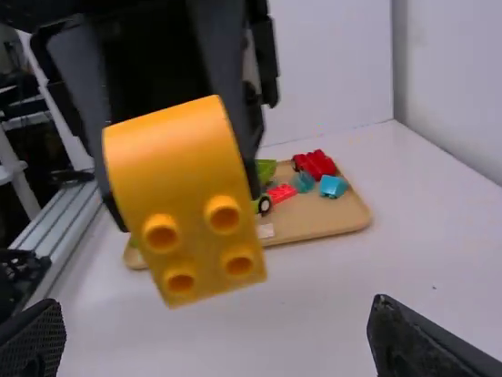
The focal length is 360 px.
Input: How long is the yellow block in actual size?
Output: The length of the yellow block is about 5.2 cm.
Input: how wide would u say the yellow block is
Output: Measured across, the yellow block comes to 3.1 cm.
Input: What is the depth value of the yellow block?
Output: The estimated depth of the yellow block from the camera is 8.5 cm.
